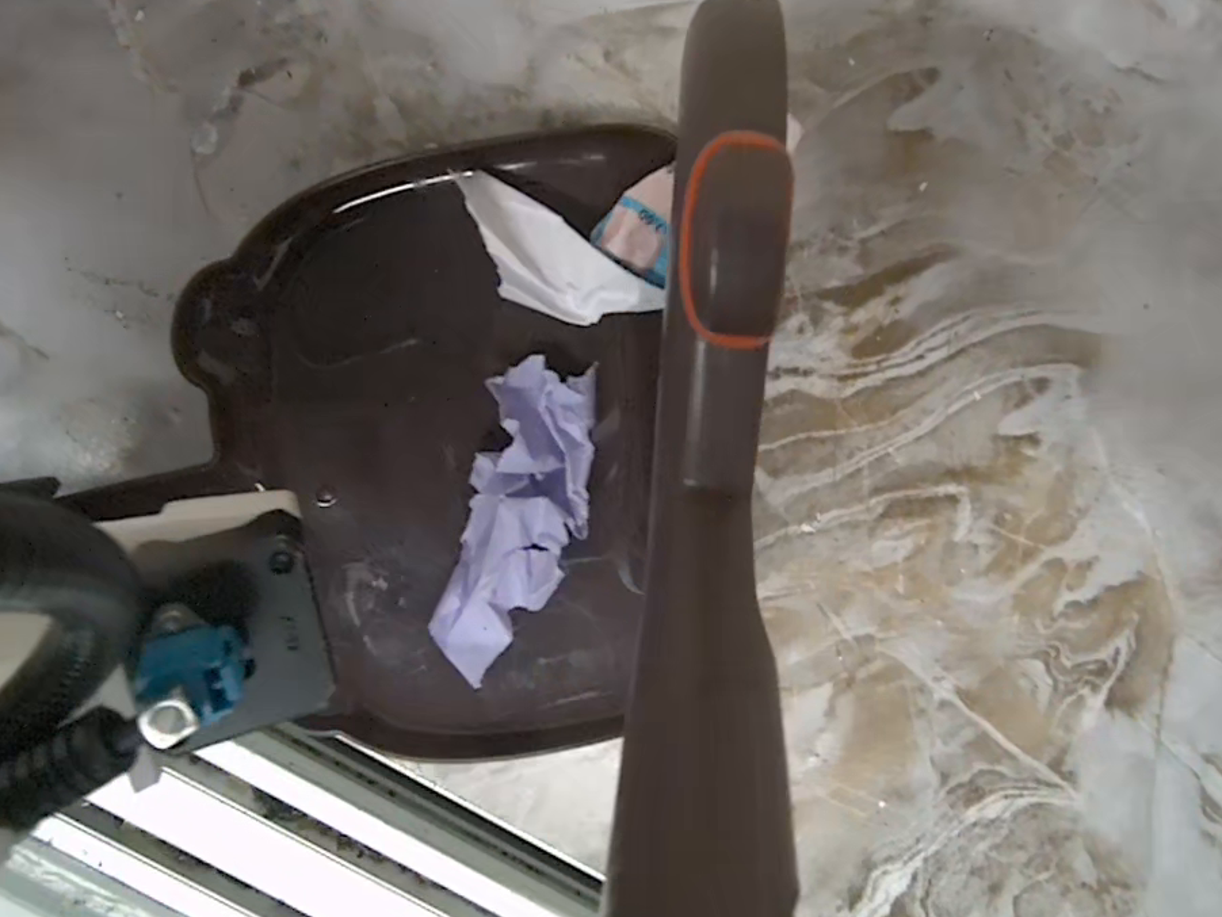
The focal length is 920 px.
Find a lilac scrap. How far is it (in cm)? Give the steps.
Location: (534, 481)
Edge pixels: (485, 670), (557, 375)
Apparent size = √((557 - 485)² + (670 - 375)²) = 304 px
True size ≈ 8.7 cm
Distance = focal length × true size / apparent size = 920 × 8.7 / 304 = 26.3 cm
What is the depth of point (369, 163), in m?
0.27
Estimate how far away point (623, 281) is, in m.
0.27
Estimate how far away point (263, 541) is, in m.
0.16
